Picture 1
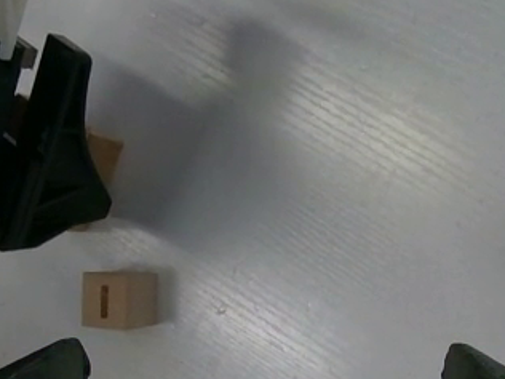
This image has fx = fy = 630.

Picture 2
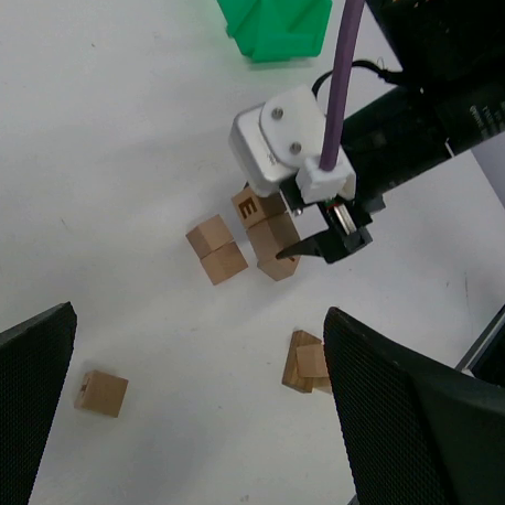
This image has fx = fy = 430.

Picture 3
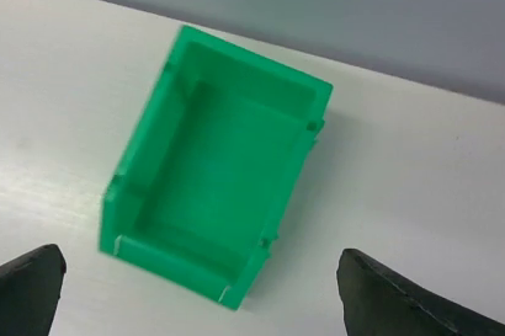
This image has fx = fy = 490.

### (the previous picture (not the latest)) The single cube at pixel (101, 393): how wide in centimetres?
3.4

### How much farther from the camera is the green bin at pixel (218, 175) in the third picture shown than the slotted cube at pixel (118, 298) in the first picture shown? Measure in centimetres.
8.0

